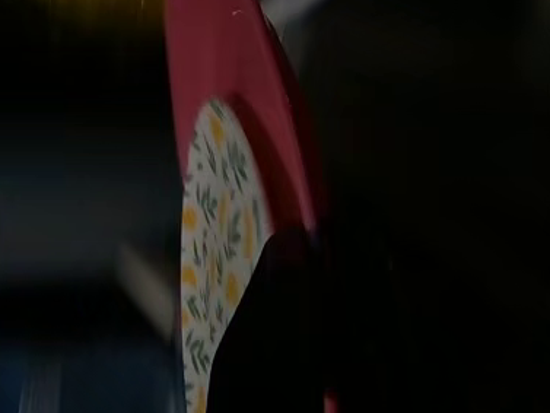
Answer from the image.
Q: What's the camera's distance to the round pink-rimmed floral plate at column 223, row 241, in millimetres?
A: 172
Q: Depth-wise, how much farther is the surface at column 200, row 56 than the surface at column 254, row 116, in millimetres?
A: 51
Q: I'm trying to tell which is farther from the camera, the surface at column 108, row 242 or the surface at column 190, row 72.
A: surface at column 108, row 242
Q: From the camera's point of view, is the surface at column 191, row 206 more than 100 millimetres away? Answer yes or no.
A: yes
Q: depth from camera for the surface at column 204, row 124
Give it in millimetres.
A: 189
